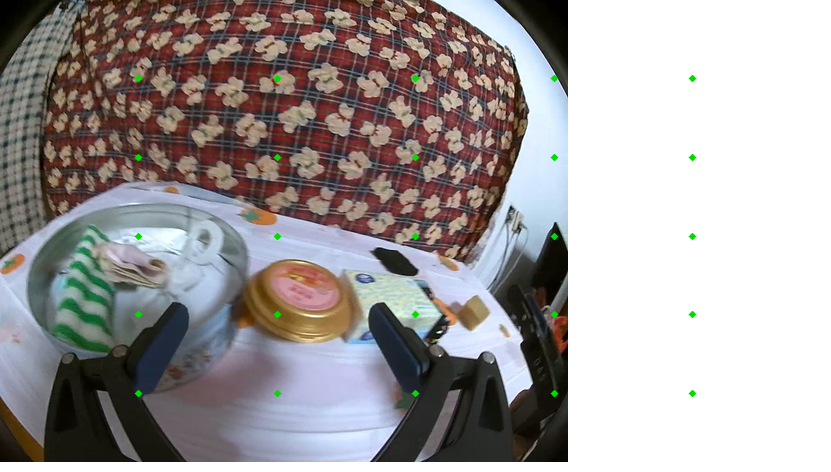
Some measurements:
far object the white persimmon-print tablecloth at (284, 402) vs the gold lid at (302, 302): The gold lid.
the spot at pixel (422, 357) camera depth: 6.0 centimeters.
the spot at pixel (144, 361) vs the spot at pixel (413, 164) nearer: The spot at pixel (144, 361).
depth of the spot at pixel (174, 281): 20.2 centimeters.
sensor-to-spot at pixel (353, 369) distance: 19.7 centimeters.
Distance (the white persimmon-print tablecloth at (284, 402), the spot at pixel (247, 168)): 46.1 centimeters.
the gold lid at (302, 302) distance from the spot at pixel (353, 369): 9.8 centimeters.
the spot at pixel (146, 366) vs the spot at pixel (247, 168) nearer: The spot at pixel (146, 366).
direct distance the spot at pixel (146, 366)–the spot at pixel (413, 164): 60.0 centimeters.
